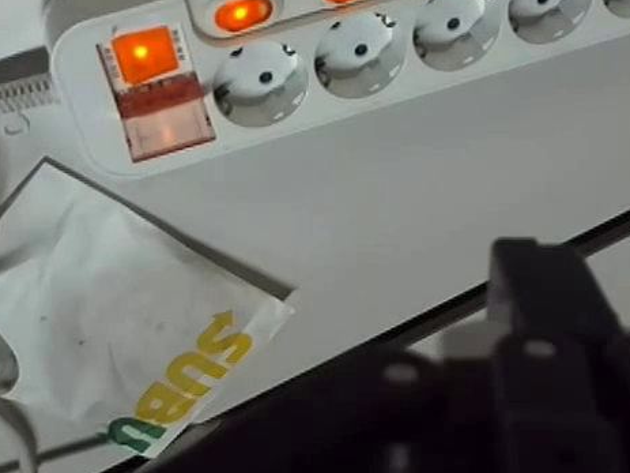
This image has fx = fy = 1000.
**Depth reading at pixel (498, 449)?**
0.100 meters

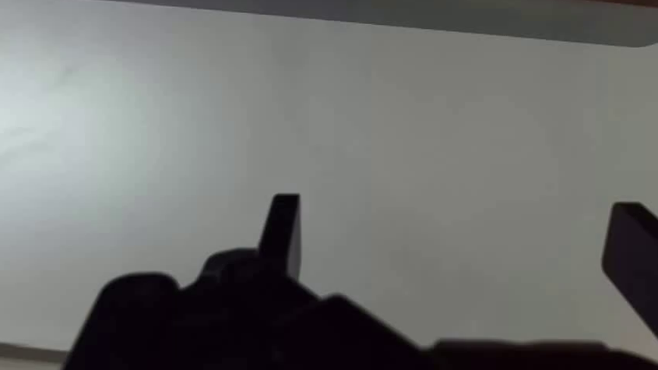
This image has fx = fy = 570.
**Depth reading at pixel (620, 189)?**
0.556 meters

